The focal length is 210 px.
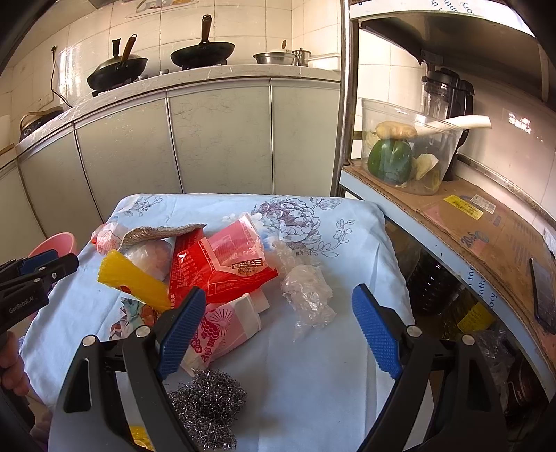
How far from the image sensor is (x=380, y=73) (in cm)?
60.9

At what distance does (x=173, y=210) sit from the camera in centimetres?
36.4

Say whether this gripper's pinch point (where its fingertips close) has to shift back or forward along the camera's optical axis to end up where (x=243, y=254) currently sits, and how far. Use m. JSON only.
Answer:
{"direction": "forward", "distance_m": 0.079}

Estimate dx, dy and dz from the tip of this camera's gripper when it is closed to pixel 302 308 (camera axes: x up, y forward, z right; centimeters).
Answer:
(-3.8, 6.1, 2.2)

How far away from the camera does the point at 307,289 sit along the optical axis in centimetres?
19.0

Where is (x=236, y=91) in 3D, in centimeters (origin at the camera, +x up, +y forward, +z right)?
(51.0, 66.3, -15.4)

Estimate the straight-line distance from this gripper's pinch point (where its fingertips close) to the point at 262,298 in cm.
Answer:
8.9

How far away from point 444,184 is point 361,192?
9.33 inches

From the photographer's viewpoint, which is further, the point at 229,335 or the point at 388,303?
the point at 388,303

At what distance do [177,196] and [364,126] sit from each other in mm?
407

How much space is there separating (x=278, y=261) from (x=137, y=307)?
0.487ft

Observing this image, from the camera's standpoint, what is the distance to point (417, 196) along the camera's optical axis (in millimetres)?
332

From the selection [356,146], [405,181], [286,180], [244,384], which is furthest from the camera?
[286,180]

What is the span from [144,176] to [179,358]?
81.9 cm

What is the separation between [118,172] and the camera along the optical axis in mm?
626

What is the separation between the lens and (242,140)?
2.578 ft

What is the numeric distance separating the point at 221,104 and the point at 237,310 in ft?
2.45

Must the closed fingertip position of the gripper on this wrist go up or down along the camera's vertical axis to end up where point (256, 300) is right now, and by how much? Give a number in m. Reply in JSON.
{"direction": "down", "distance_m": 0.035}

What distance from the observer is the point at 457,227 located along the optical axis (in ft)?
0.83

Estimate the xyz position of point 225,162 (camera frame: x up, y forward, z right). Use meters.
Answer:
(0.268, 0.808, -0.211)

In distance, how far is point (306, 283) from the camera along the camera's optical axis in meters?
0.19

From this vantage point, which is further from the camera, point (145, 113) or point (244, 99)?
point (244, 99)

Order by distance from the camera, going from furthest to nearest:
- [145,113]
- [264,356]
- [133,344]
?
[145,113] > [264,356] > [133,344]

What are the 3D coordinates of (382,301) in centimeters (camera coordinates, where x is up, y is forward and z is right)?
(-8.0, 20.7, 11.5)

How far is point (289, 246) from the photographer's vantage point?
11.49 inches
